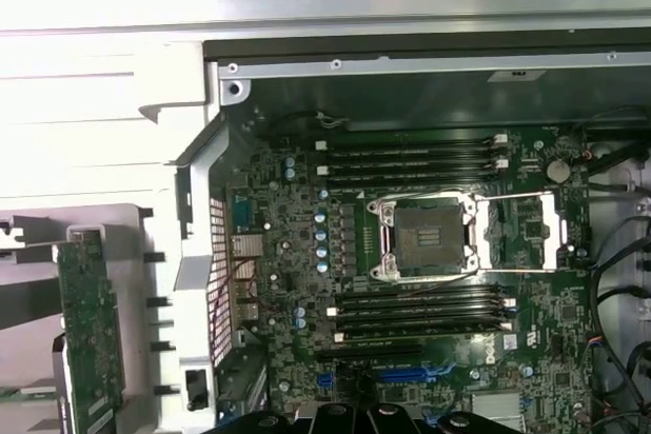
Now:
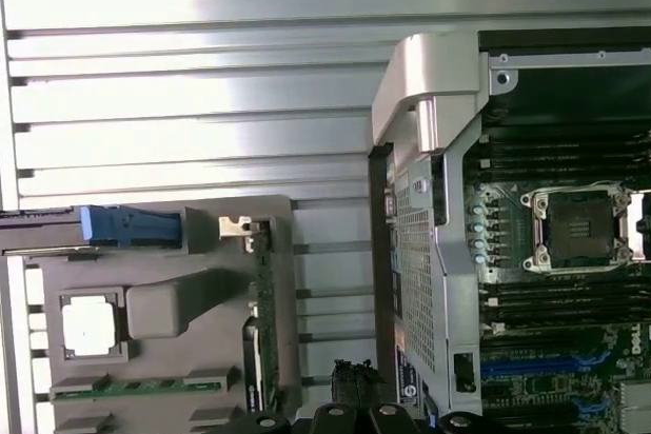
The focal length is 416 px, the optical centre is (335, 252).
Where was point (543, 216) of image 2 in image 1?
[390, 224]
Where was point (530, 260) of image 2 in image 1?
[378, 269]
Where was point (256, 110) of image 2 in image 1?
[105, 117]
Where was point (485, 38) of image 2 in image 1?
[209, 48]
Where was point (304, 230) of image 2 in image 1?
[154, 238]
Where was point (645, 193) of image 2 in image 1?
[491, 200]
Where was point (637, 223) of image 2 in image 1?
[485, 231]
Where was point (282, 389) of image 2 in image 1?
[128, 398]
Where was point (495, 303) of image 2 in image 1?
[334, 313]
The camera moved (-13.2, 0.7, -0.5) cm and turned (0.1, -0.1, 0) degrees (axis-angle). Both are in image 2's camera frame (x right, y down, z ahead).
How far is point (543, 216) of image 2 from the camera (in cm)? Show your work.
Same point in image 1: (390, 224)
Lens distortion: small
Corrected for the turn = (390, 224) rotated by (-0.1, 0.1, 0) degrees = (391, 225)
Shift in x = 391 - 543 = -152 px
Pixels from centre = 391 - 335 = 56 px
Depth = (focal length * move right - pixels from centre * move ahead) / shift = (416 * (-13.2) - 56 * (-0.5)) / (-152) = (-5491.2 - (-28)) / (-152) = -5463.2 / (-152) = 35.9 cm
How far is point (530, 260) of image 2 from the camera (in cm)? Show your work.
Same point in image 1: (378, 269)
Lens distortion: small
Corrected for the turn = (378, 269) rotated by (-0.1, 0.1, 0) degrees = (379, 270)
Shift in x = 379 - 530 = -151 px
Pixels from centre = 379 - 335 = 44 px
Depth = (focal length * move right - pixels from centre * move ahead) / shift = (416 * (-13.2) - 44 * (-0.5)) / (-151) = (-5491.2 - (-22)) / (-151) = -5469.2 / (-151) = 36.2 cm
